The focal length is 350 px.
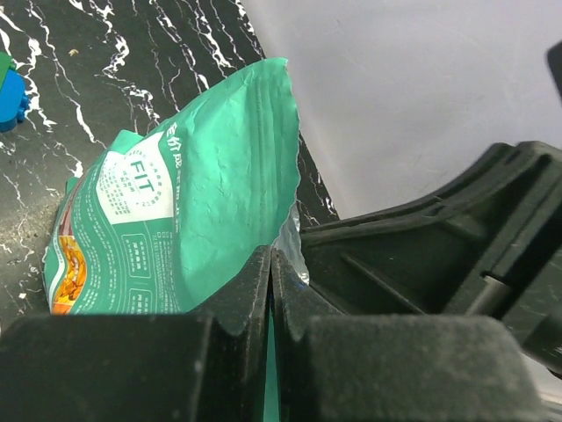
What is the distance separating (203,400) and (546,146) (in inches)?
5.43

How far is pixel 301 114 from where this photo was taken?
67.1 cm

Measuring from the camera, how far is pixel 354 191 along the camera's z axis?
26.17 inches

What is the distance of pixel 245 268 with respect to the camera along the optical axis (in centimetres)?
11.5

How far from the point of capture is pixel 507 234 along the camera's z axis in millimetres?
119

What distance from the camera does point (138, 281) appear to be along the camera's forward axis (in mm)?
221

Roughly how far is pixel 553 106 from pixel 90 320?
51.7 cm

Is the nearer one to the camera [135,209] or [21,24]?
[135,209]

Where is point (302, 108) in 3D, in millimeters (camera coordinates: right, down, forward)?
(54, -203, 664)

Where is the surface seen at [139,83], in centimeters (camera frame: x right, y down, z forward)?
(-19.5, -18.7, 49.2)

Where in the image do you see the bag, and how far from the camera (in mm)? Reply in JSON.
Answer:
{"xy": [219, 176], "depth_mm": 175}

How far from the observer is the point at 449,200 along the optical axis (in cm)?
13.9

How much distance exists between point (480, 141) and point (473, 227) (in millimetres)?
413

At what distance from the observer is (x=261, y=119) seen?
0.166 m

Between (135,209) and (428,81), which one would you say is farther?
(428,81)

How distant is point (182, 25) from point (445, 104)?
0.419 meters

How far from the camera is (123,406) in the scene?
29mm

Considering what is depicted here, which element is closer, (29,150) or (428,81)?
(29,150)
